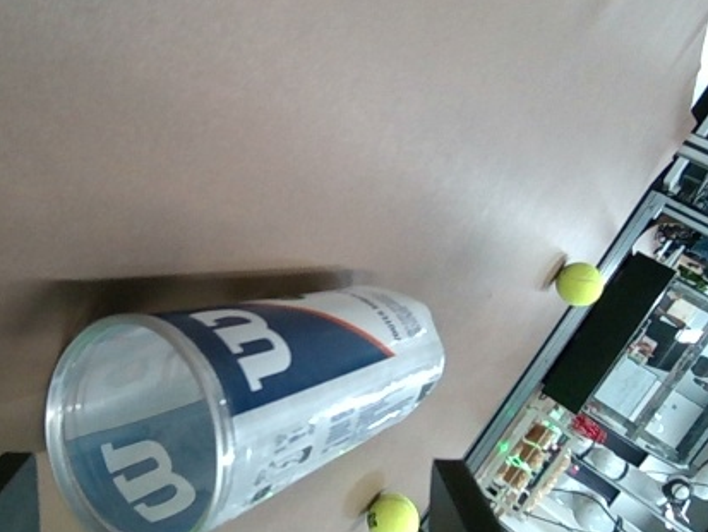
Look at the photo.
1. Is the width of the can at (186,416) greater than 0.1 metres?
no
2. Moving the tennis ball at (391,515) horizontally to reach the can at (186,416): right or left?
left
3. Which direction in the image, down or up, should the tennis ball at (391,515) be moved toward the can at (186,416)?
up
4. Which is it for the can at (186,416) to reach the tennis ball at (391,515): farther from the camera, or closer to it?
farther
